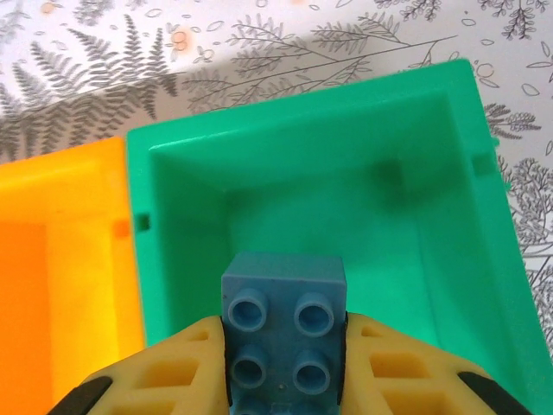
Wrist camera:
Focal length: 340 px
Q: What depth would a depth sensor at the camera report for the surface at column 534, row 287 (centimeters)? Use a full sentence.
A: Looking through the camera, the surface at column 534, row 287 is about 16 cm away.
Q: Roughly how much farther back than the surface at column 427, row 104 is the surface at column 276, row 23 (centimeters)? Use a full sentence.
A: Relative to the surface at column 427, row 104, the surface at column 276, row 23 is further back by 9 cm.
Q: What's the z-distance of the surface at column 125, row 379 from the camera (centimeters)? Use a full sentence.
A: From the viewpoint of this photo, the surface at column 125, row 379 is 6 cm away.
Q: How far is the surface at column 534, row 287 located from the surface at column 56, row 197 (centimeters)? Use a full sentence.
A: The real-world distance between the surface at column 534, row 287 and the surface at column 56, row 197 is approximately 24 cm.
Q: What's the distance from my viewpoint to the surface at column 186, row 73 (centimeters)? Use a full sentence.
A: The distance from the camera to the surface at column 186, row 73 comes out to 21 cm.
